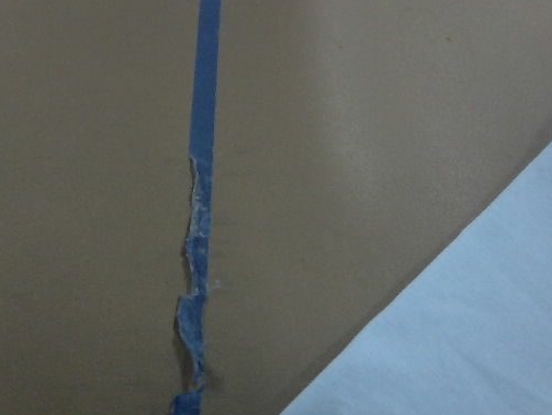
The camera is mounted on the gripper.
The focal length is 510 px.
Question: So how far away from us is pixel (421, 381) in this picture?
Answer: About 177 millimeters

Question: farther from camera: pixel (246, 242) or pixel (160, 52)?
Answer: Pixel (160, 52)

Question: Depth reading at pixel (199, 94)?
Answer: About 220 millimeters

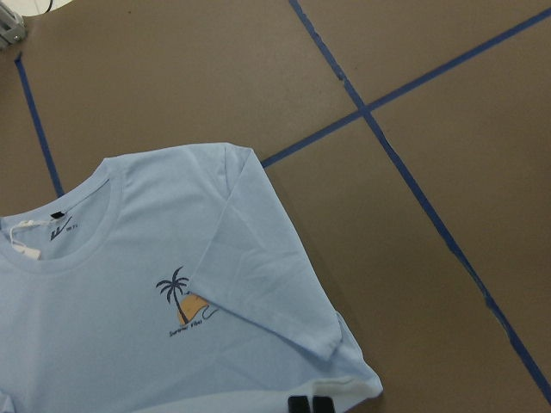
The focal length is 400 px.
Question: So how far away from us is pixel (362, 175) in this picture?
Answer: About 469 millimeters

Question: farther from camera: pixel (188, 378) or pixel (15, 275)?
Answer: Pixel (15, 275)

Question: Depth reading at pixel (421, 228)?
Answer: About 441 millimeters

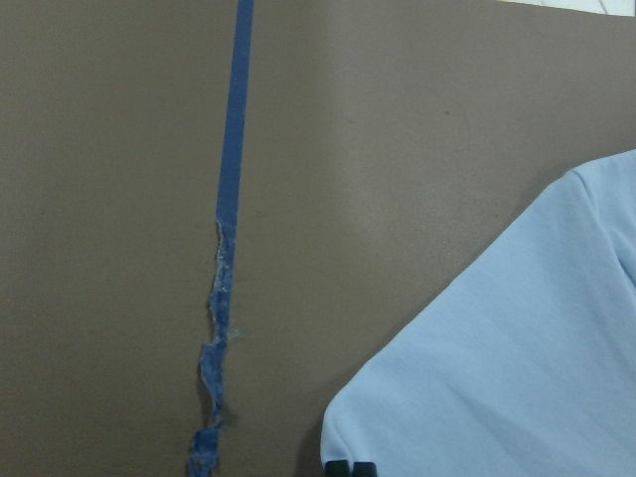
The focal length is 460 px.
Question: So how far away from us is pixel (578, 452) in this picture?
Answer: About 185 millimeters

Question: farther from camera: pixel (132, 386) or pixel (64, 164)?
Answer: Pixel (64, 164)

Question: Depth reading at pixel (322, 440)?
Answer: About 172 millimeters

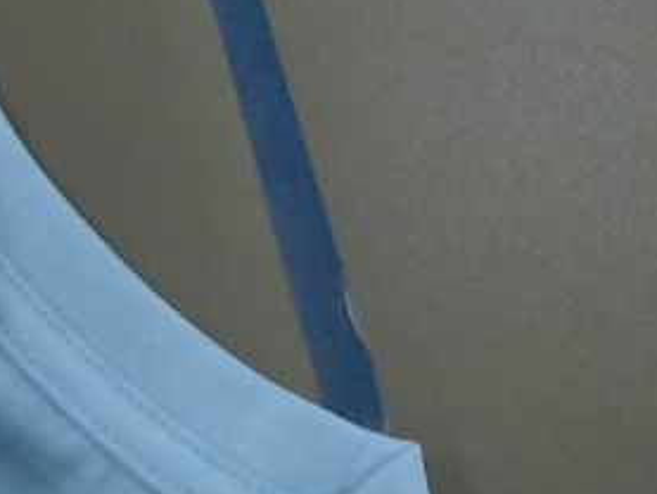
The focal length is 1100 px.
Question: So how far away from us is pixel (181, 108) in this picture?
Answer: About 213 millimeters

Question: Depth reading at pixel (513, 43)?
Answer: About 214 millimeters

